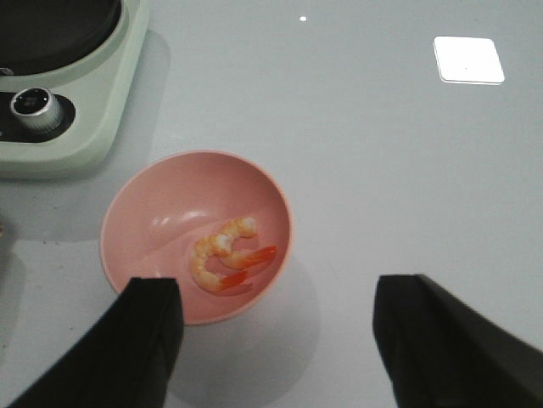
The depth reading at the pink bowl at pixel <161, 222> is 33.7 centimeters.
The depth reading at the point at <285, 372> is 29.9 centimeters.
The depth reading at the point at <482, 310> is 32.1 centimeters.
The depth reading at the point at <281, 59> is 46.4 centimeters.
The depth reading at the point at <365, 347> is 30.8 centimeters.
